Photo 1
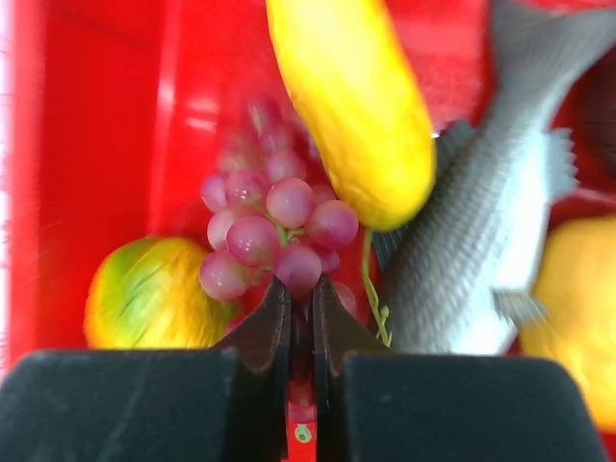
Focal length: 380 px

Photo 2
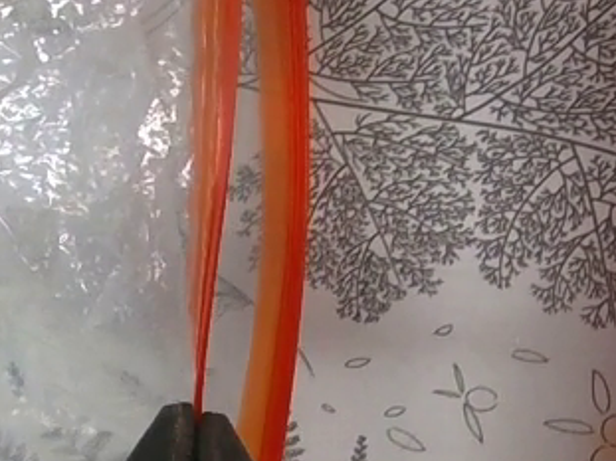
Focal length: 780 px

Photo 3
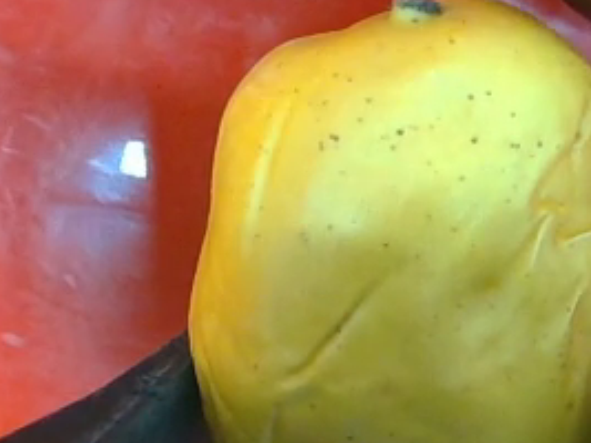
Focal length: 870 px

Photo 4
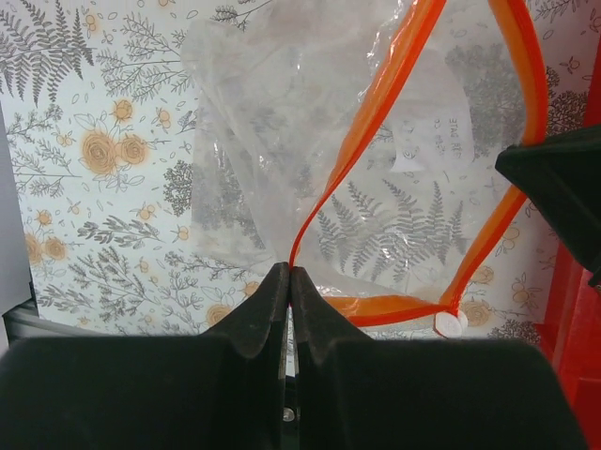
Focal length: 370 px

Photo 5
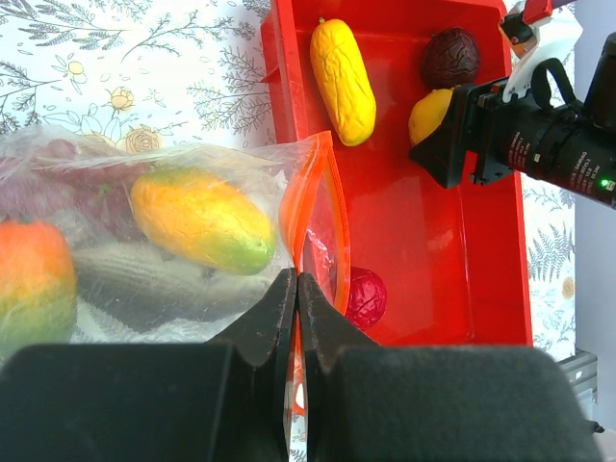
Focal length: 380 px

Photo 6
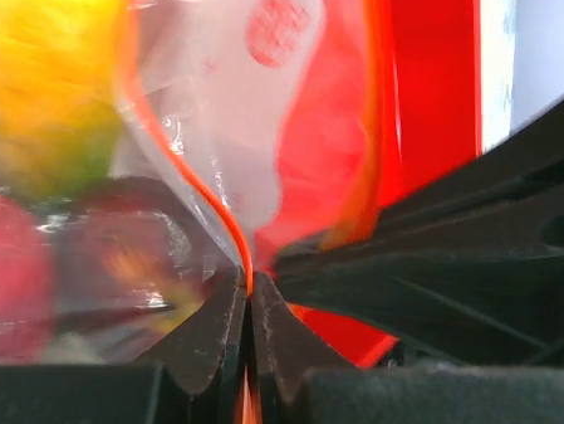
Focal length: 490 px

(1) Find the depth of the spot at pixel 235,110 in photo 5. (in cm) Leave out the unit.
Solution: 35.8
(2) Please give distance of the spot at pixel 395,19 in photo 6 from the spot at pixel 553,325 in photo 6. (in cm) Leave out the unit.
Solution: 37.4
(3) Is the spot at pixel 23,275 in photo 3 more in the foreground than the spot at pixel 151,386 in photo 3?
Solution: no
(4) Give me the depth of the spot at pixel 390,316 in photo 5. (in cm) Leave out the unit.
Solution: 45.3
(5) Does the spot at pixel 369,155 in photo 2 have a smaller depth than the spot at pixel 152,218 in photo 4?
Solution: yes
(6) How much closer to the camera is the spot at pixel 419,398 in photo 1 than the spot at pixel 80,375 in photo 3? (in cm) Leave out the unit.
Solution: 13.8
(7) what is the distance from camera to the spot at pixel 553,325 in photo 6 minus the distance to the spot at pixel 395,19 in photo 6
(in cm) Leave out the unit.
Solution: -31.1
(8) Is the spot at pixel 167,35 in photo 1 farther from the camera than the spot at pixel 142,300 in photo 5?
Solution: no
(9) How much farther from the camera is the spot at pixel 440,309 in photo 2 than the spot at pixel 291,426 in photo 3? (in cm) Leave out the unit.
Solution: 6.9
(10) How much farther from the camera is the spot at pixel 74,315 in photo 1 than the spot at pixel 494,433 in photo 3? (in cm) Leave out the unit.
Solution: 6.9
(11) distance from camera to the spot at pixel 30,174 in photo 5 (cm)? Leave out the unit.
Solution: 26.0
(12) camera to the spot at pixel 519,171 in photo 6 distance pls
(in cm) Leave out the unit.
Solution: 13.1
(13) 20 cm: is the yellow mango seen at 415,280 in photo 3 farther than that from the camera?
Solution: no
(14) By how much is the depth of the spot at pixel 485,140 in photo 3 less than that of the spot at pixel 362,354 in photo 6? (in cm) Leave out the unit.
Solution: 28.2
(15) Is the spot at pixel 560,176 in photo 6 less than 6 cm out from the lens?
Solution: no
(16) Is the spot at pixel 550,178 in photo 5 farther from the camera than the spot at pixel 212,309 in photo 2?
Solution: yes
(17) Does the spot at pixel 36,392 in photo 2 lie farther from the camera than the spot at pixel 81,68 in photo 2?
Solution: yes
